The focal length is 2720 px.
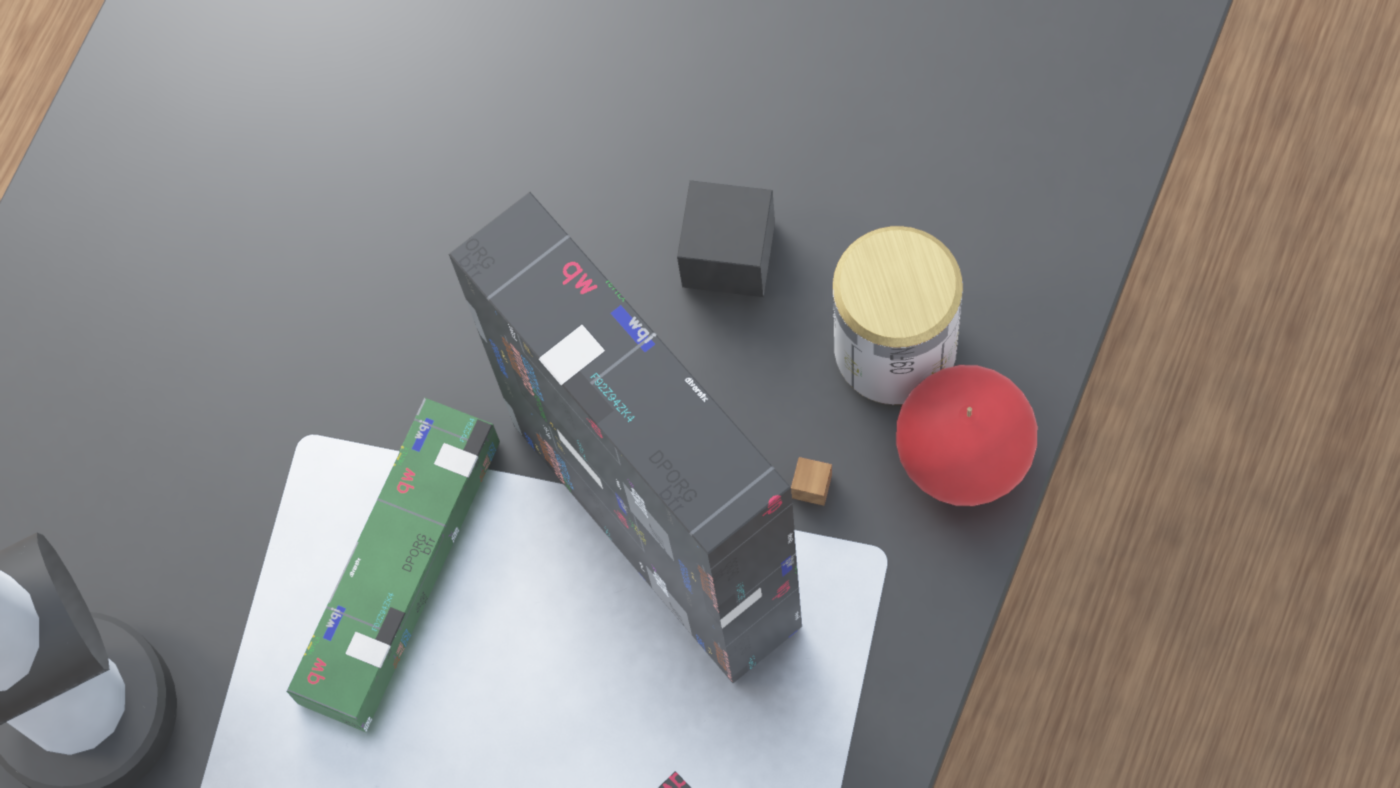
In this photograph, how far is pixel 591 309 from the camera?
1.376 metres

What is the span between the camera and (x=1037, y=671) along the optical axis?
2.371 metres

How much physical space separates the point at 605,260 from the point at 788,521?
0.350 m

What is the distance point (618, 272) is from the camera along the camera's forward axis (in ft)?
5.529

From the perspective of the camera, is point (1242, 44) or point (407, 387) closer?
point (407, 387)

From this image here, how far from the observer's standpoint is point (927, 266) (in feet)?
5.109

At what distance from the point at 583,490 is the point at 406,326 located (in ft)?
0.598

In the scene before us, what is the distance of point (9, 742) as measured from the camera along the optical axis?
1573 millimetres

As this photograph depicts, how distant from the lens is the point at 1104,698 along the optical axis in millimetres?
2360

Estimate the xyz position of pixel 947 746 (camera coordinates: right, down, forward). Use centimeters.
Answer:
(14.4, 20.4, 158.0)

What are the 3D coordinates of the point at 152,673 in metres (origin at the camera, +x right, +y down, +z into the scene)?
(-0.318, 0.162, 1.582)

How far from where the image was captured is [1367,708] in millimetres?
2344

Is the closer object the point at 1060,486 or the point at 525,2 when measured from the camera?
the point at 525,2

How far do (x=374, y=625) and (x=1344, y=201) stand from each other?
124.2 cm

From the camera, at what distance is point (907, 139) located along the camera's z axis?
1.704 meters

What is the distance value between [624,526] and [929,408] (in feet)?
0.628

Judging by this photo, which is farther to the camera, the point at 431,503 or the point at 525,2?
the point at 525,2
